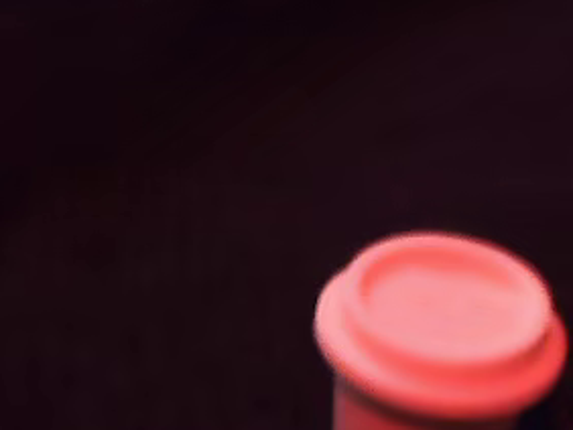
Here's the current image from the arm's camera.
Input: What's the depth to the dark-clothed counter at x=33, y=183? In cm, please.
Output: 20.4 centimetres
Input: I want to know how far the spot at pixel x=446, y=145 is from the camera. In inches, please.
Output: 8.6 inches
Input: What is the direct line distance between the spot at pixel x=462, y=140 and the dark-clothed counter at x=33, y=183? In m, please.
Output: 0.098 metres
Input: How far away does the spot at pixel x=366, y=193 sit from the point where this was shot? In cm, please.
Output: 20.8 centimetres
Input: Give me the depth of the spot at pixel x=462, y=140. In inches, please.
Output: 8.7 inches
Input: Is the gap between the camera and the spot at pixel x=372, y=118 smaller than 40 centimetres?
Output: yep
